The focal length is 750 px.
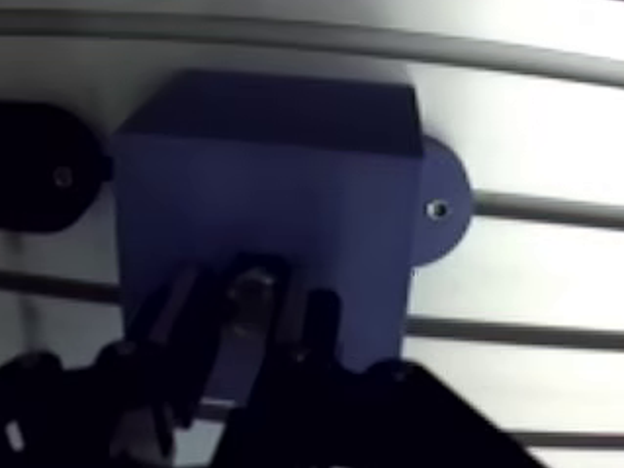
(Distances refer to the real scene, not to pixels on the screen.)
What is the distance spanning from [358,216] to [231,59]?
85 millimetres

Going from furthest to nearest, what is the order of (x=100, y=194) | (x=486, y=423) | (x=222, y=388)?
(x=100, y=194), (x=222, y=388), (x=486, y=423)

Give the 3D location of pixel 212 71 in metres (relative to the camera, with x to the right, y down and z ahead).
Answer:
(-0.032, -0.051, 0.231)

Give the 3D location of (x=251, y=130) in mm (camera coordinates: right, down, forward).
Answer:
(-15, -25, 181)

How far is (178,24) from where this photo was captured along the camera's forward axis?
236 millimetres

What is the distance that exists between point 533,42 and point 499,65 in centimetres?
1.4

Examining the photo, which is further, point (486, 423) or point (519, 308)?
point (519, 308)

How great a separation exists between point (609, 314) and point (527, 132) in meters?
0.078

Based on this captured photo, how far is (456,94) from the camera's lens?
9.11 inches

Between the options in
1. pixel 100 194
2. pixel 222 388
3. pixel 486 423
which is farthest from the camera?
pixel 100 194

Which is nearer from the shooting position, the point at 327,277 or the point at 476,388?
the point at 327,277

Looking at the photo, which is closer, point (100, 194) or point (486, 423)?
point (486, 423)

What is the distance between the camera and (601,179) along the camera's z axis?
23.7cm

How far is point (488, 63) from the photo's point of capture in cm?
23.2

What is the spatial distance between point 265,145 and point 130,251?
46mm

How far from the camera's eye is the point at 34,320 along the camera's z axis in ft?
0.931

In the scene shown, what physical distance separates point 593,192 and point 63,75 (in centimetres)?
18.4

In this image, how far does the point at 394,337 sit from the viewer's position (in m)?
0.188

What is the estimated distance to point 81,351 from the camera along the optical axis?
0.287 m

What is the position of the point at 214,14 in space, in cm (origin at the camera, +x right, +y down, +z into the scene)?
(-3.1, -6.8, 22.8)

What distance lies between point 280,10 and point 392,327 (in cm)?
10.4

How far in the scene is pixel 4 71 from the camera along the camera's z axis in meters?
0.242

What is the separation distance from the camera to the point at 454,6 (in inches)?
8.65
